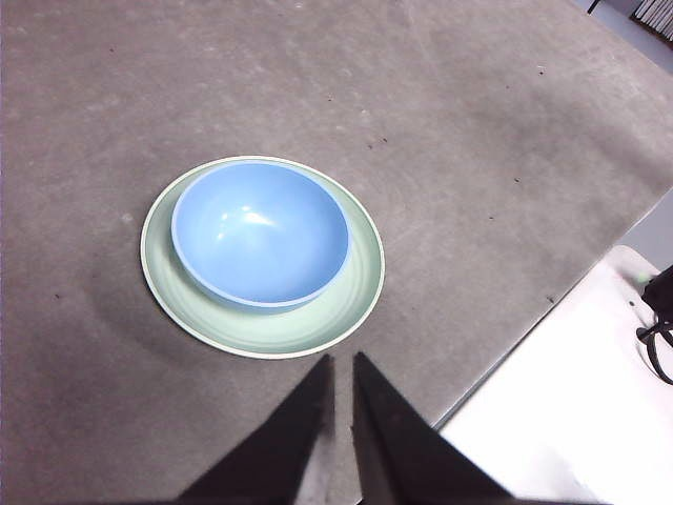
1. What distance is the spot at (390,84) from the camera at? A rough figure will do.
approx. 24 inches
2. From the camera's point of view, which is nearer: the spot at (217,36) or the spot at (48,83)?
the spot at (48,83)
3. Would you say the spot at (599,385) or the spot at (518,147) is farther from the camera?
the spot at (518,147)
